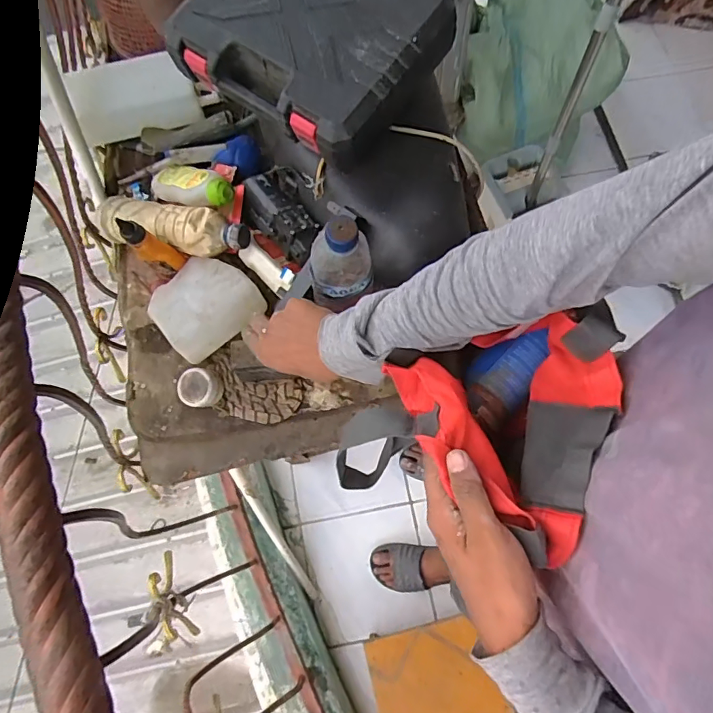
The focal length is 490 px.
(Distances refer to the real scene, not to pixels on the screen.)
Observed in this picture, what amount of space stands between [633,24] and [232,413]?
1.962 m

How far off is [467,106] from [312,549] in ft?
4.139

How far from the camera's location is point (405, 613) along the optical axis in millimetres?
1275

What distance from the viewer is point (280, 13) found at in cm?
58.6

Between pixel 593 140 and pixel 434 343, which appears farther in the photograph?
pixel 593 140

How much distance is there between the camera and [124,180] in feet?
2.459

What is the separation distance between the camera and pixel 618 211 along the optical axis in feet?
0.991

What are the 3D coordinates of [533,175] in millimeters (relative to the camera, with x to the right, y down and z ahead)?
(428, -437, 1177)

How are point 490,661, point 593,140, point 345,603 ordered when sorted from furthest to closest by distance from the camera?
point 593,140 > point 345,603 > point 490,661

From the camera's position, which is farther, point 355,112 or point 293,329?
point 355,112

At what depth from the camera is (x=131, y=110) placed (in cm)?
73.6

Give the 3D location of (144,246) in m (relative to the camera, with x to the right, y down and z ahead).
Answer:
(-0.260, -0.136, 0.599)

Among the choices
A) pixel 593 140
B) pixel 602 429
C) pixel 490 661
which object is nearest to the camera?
pixel 490 661

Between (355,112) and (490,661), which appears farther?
(355,112)

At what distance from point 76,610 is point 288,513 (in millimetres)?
918

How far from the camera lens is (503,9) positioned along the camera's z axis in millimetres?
1402

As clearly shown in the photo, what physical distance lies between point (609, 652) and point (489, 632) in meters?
0.070

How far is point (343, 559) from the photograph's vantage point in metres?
1.290

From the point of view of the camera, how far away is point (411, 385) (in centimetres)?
40.9

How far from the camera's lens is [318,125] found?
559 mm

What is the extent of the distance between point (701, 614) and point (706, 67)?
2.203m

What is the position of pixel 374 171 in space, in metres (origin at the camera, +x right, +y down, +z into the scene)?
(0.023, -0.239, 0.628)

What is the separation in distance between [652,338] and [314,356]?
0.976 feet
